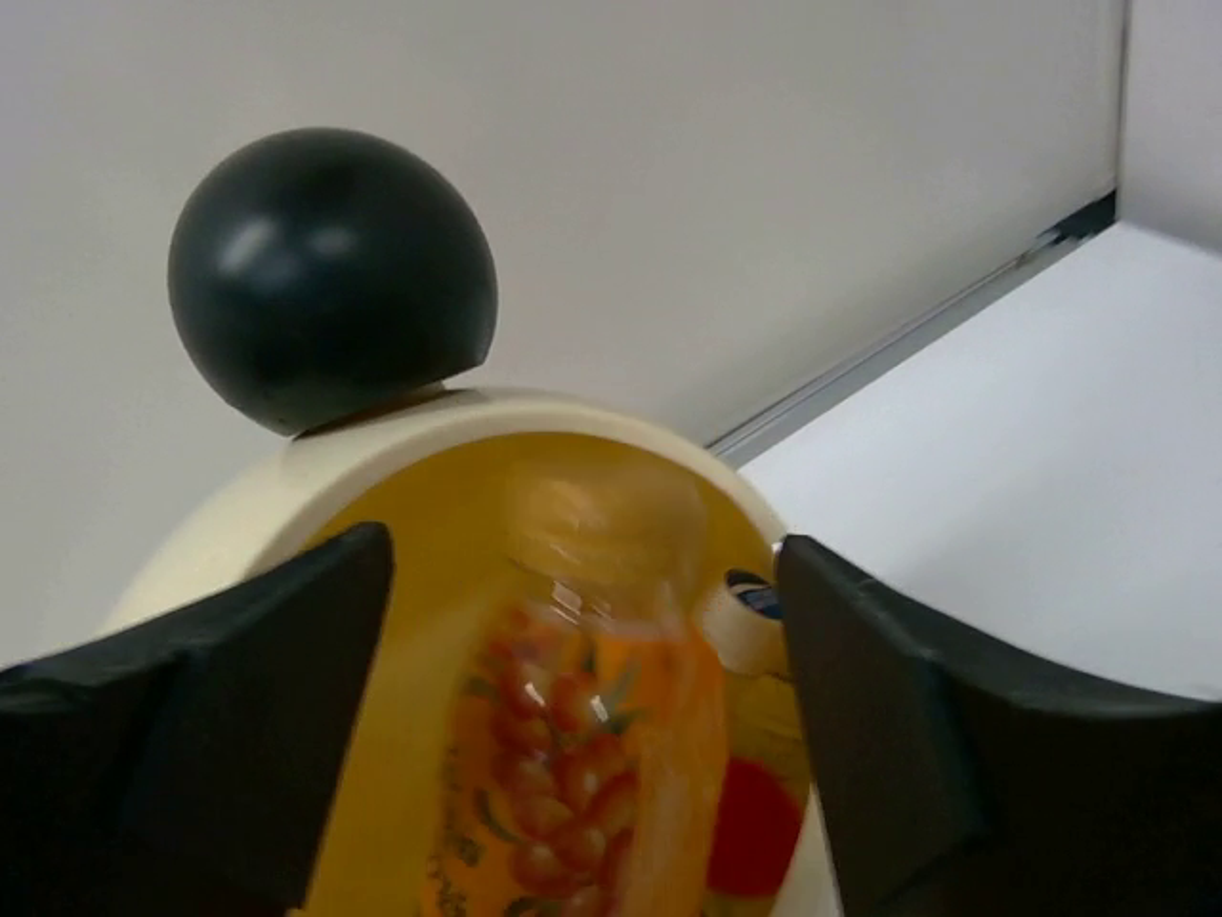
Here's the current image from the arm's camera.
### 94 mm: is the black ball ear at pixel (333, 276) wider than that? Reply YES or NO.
NO

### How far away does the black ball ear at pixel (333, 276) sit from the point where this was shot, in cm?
That's 15.7 cm.

